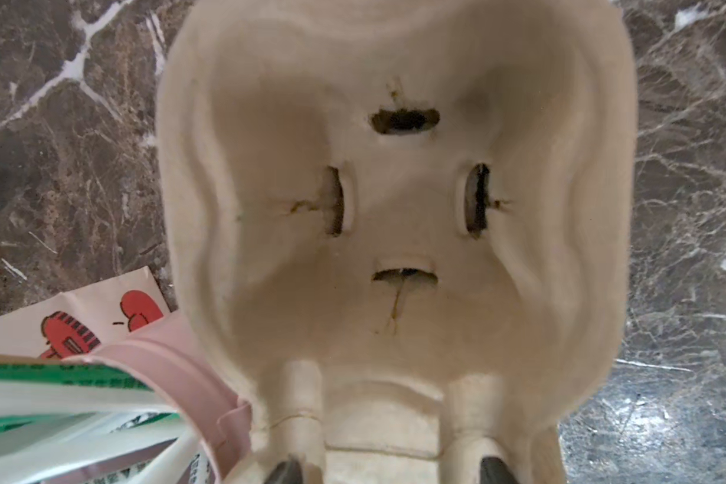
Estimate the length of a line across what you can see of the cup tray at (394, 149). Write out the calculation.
Real size: about 10.5 cm
Edges: (172, 269), (628, 269)
Apparent size = 628 - 172 = 456 px
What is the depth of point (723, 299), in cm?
18.6
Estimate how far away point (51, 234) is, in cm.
28.9
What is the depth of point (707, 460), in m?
0.203
